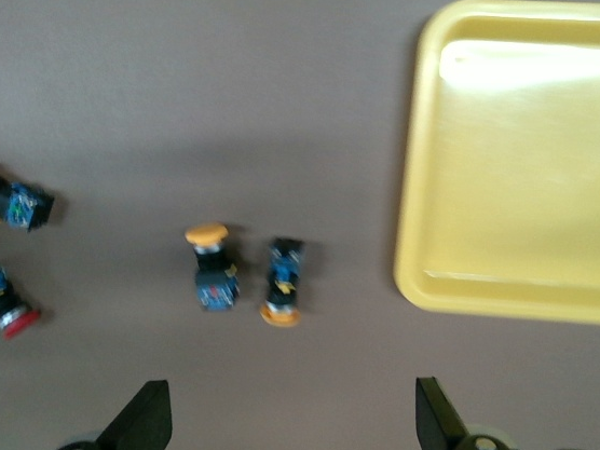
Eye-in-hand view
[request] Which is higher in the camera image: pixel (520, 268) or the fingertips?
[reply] pixel (520, 268)
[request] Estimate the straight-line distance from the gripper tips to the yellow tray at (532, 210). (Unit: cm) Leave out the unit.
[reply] 31.6
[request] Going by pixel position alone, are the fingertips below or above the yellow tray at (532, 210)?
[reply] below
